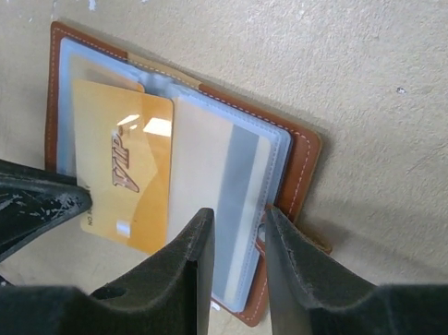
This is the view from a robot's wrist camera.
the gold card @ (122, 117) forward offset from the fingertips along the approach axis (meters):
0.057
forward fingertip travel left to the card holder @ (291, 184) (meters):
0.016
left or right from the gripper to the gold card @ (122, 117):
left
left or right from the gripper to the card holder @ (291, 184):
right
